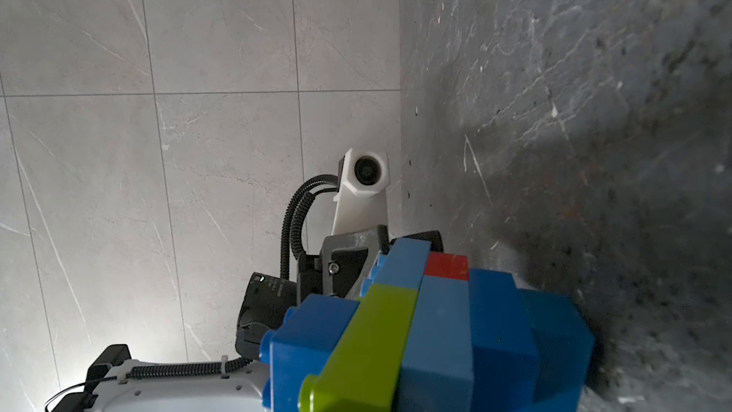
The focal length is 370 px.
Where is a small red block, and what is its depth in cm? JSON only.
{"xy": [445, 265], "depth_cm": 15.1}
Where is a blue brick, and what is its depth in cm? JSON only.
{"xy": [434, 395], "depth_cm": 8.8}
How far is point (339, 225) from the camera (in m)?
0.285
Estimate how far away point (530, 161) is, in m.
0.170
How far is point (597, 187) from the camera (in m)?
0.125
